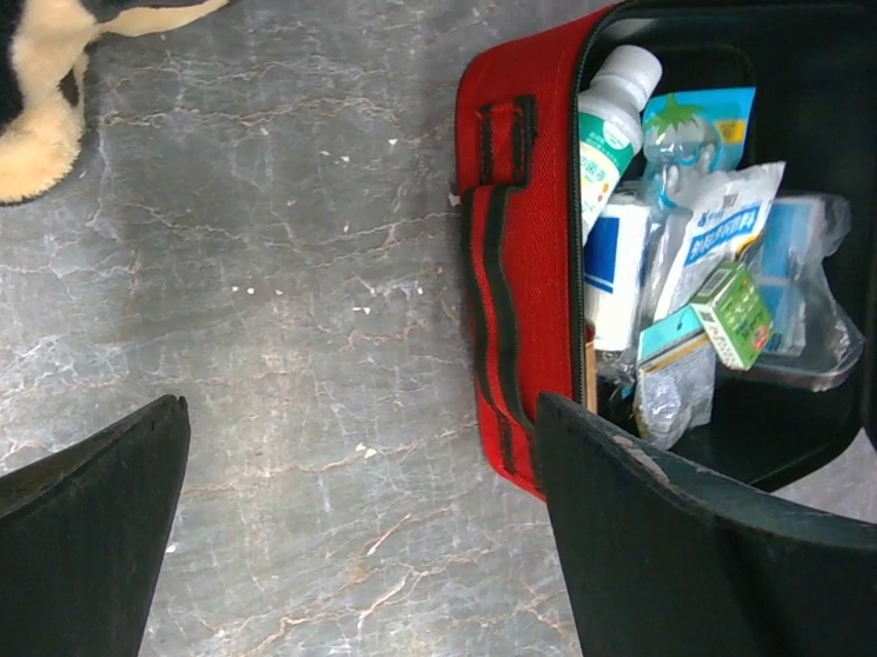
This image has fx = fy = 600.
Depth-wise, along the approach, the bag located at (839,61) lies in front of the fingers by 229 millimeters.
The axial distance from the jaws to the green packet located at (729,307) is 139 millimeters.
The z-distance from the camera to the bottle is 280 millimeters.
Horizontally, the bottle is offset from the gripper to the right.
